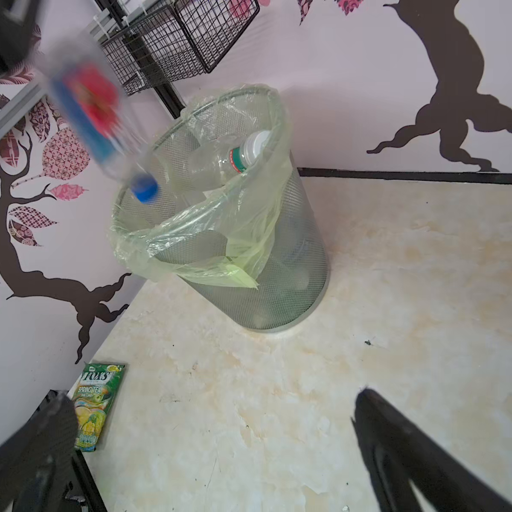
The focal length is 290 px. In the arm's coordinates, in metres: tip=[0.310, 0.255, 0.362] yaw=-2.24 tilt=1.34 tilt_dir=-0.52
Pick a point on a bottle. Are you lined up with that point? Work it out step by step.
Bottle: at (219, 162)
Going straight down, the gripper lands: below the image
Error right in the image ≈ -0.060 m
Error up in the image ≈ 0.419 m
Image right, in the arm's axes = (cos(yaw), sin(yaw)) = (cos(-2.24), sin(-2.24)) = (-0.620, -0.784)
Image up, in the arm's axes = (-sin(yaw), cos(yaw)) = (0.784, -0.620)
Move = error right * image right + error up * image up = -0.060 * (-0.620, -0.784) + 0.419 * (0.784, -0.620) = (0.366, -0.213) m
Target = tip + move = (0.310, 0.255) + (0.366, -0.213) = (0.676, 0.042) m
Length of the move = sqrt(0.366^2 + (-0.213)^2) = 0.423 m
Lined up (within 0.02 m)? 0.423 >= 0.02, so no
